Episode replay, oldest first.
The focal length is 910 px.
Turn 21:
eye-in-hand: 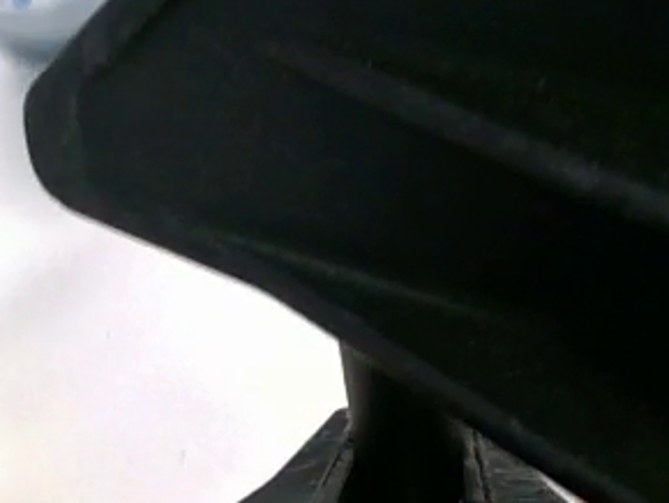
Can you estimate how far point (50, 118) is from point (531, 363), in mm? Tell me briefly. Going straight from point (531, 363) to point (50, 118) covers 50 millimeters.
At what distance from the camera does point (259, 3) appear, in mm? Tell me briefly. The distance from the camera to point (259, 3) is 71 millimeters.
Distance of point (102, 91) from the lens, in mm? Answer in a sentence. Relative to the camera, point (102, 91) sits at a depth of 84 millimeters.
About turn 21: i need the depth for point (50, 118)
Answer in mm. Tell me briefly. The depth at point (50, 118) is 89 millimeters.
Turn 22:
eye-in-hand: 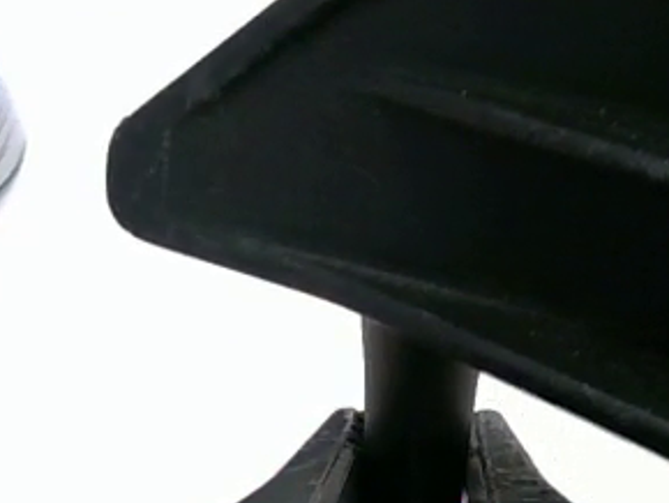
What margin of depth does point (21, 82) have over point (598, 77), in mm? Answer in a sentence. Point (21, 82) is more remote from the camera than point (598, 77) by 288 millimeters.
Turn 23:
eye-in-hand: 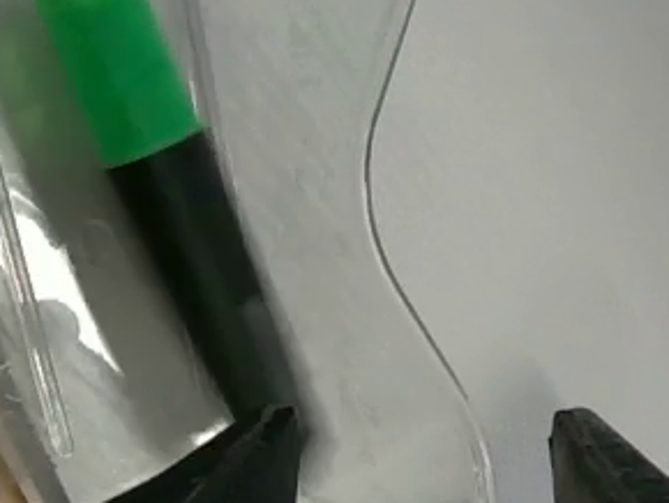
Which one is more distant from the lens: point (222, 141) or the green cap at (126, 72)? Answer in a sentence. From the camera's viewpoint, the farther of point (222, 141) and the green cap at (126, 72) is point (222, 141).
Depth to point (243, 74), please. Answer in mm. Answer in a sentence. From the viewpoint of this photo, point (243, 74) is 213 millimeters away.
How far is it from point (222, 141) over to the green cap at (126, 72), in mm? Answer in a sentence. Taking depth into account, point (222, 141) and the green cap at (126, 72) are 38 millimeters apart.
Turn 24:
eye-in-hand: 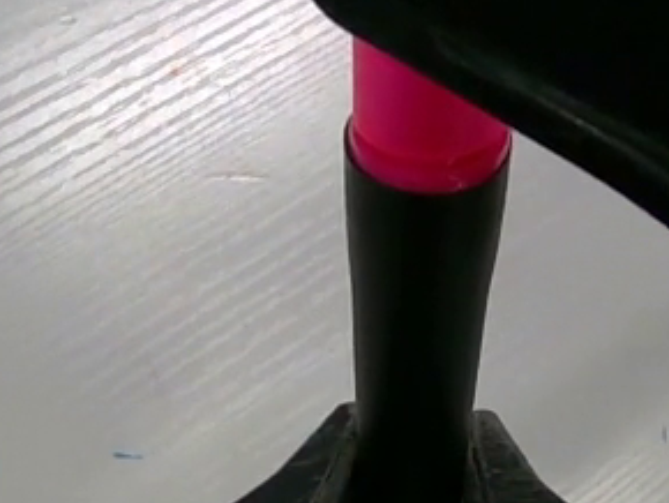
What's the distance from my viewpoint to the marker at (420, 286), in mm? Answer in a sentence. The distance from the camera to the marker at (420, 286) is 90 millimeters.
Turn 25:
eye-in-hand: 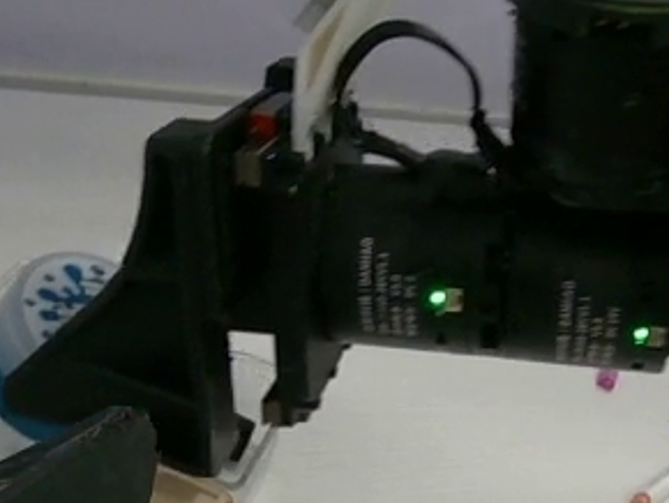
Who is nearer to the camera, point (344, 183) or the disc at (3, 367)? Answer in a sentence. Checking point (344, 183) against the disc at (3, 367), the one with less depth is point (344, 183).
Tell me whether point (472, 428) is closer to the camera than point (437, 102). yes
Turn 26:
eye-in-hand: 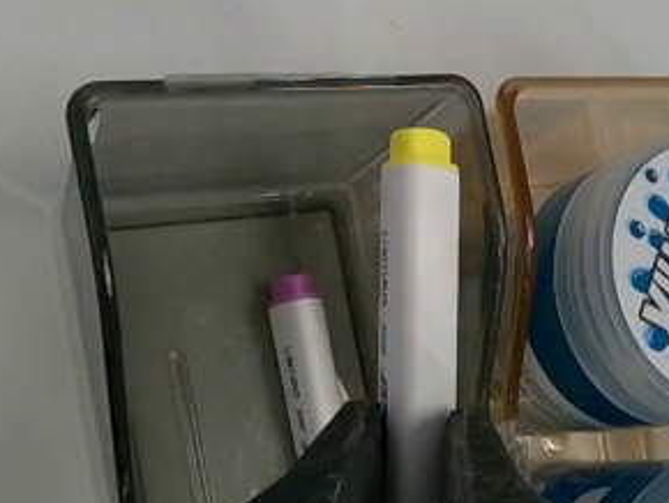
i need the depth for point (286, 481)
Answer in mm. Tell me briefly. Measured from the camera, point (286, 481) is 107 millimeters away.
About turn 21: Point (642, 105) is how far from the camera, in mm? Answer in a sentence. From where the picture was taken, point (642, 105) is about 59 millimeters away.
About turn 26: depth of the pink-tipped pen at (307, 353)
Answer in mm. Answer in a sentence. The pink-tipped pen at (307, 353) lies at roughly 217 millimeters from the camera.
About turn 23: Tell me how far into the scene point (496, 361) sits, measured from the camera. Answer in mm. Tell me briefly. The camera's distance to point (496, 361) comes out to 277 millimeters.
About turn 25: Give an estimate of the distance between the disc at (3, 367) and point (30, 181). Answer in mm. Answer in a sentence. The segment joining the disc at (3, 367) and point (30, 181) has a length of 352 millimeters.
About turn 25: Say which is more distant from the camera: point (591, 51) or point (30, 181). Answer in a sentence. Between point (30, 181) and point (591, 51), the one that lies farther from the camera is point (30, 181).
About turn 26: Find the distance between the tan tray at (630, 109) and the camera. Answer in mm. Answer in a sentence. The tan tray at (630, 109) is at a depth of 202 millimeters.
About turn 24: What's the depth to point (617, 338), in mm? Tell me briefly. The camera sees point (617, 338) at a depth of 264 millimeters.
